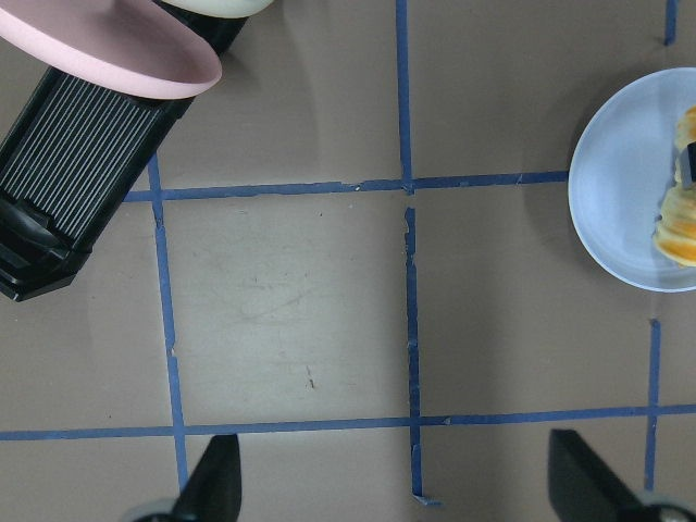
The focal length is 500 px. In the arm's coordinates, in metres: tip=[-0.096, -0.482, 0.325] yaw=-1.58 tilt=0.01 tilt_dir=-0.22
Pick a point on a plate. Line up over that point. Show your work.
Plate: at (622, 168)
Where the gripper would land: (365, 286)
Error right in the image ≈ 0.243 m
Error up in the image ≈ 0.109 m
Image right, in the arm's axes = (cos(yaw), sin(yaw)) = (cos(-1.58), sin(-1.58)) = (-0.009, -1.000)
Image up, in the arm's axes = (-sin(yaw), cos(yaw)) = (1.000, -0.009)
Move = error right · image right + error up · image up = 0.243 · (-0.009, -1.000) + 0.109 · (1.000, -0.009) = (0.107, -0.244) m
Goal = tip + move = (-0.096, -0.482) + (0.107, -0.244) = (0.011, -0.726) m
Distance to move = √(0.107² + (-0.244)²) = 0.266 m
Already lined up (within 0.02 m)? 0.266 ≥ 0.02, so no
